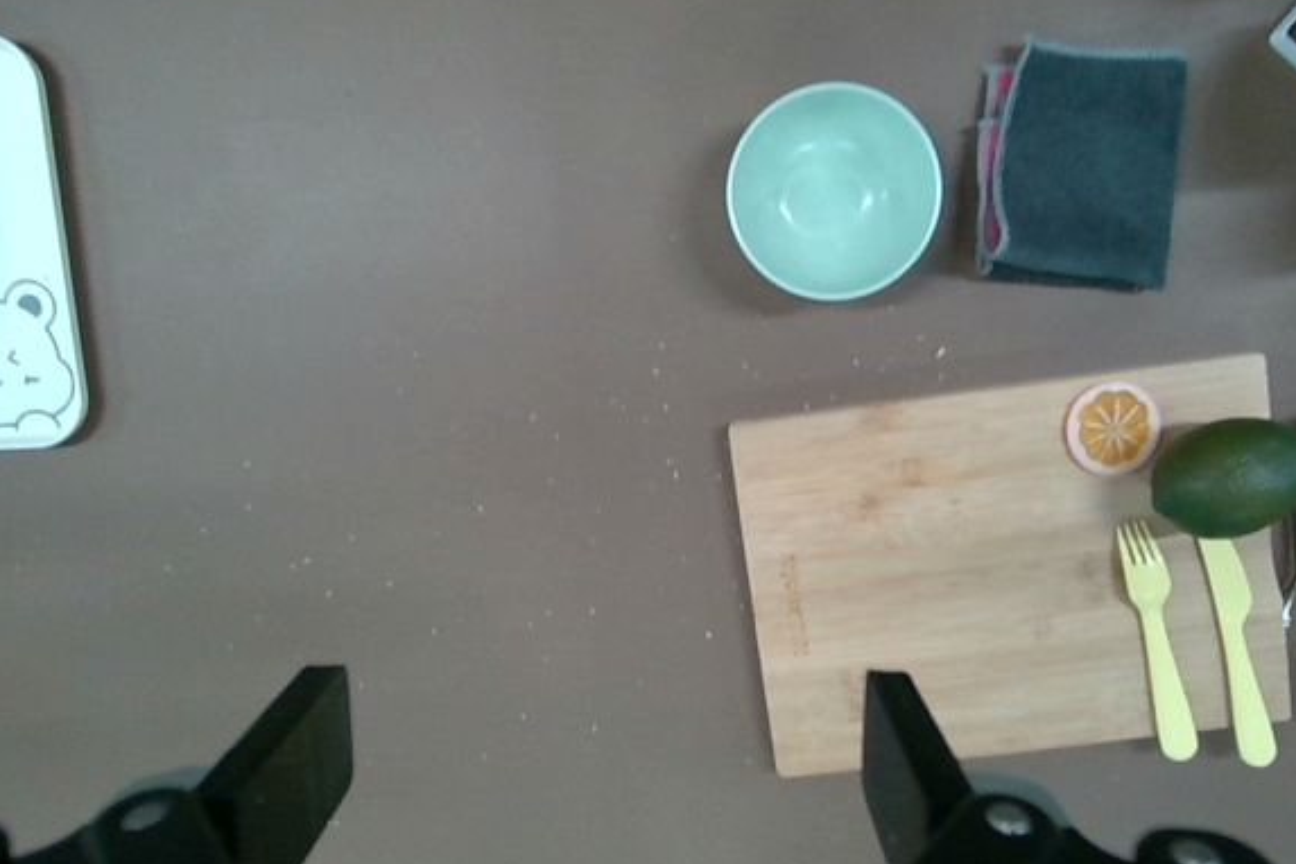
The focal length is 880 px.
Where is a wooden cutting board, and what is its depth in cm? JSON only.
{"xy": [930, 539], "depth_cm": 54.9}
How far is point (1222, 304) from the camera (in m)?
0.538
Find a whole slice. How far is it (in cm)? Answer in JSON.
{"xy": [1111, 424], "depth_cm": 53.1}
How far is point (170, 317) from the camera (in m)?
0.578
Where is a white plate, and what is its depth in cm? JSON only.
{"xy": [12, 329], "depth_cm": 58.2}
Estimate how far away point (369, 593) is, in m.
0.593
